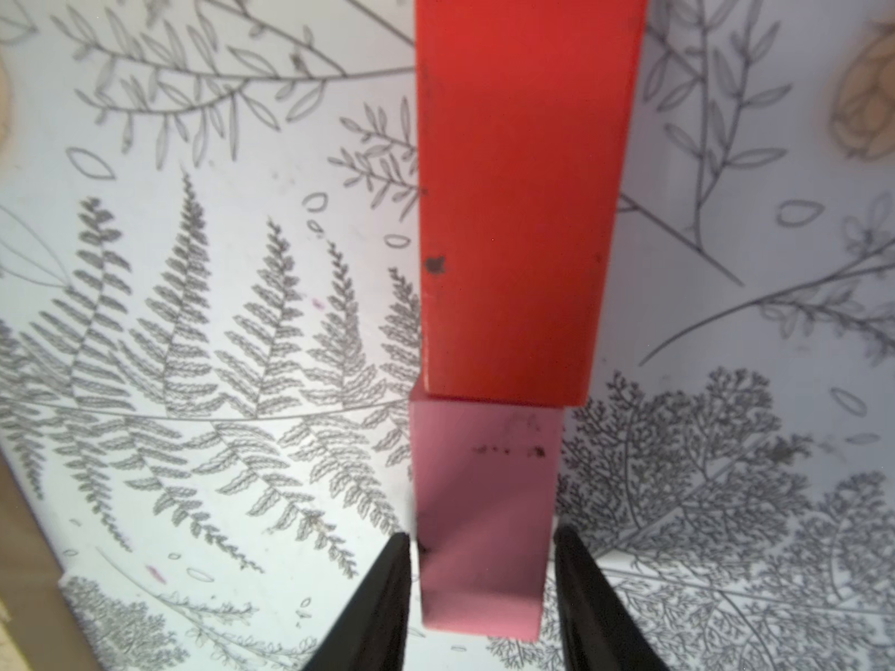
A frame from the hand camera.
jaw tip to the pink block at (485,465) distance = 3.4 centimeters
